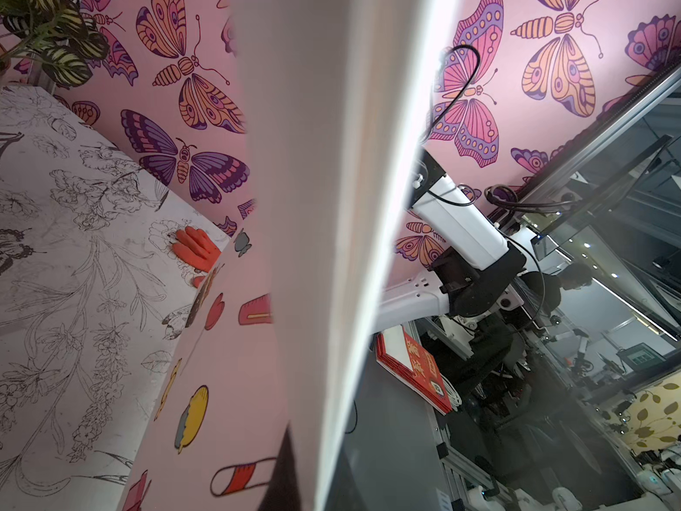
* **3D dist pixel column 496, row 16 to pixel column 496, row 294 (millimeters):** 487
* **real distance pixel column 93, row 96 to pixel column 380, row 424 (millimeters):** 955
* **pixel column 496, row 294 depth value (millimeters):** 458
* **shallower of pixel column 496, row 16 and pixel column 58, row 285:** pixel column 58, row 285
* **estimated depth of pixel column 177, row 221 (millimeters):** 616
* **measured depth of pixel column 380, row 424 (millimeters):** 654
